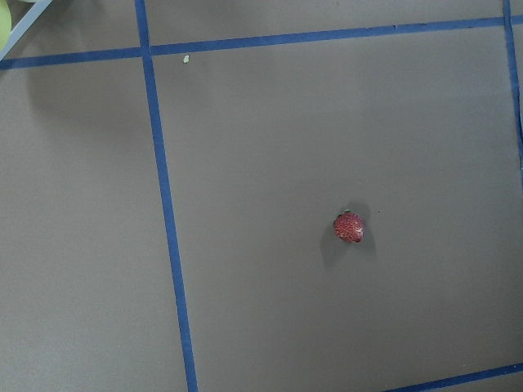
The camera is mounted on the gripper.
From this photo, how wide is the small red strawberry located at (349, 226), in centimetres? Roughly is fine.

3 centimetres.

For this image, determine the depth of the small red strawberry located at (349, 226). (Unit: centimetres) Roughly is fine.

38 centimetres.

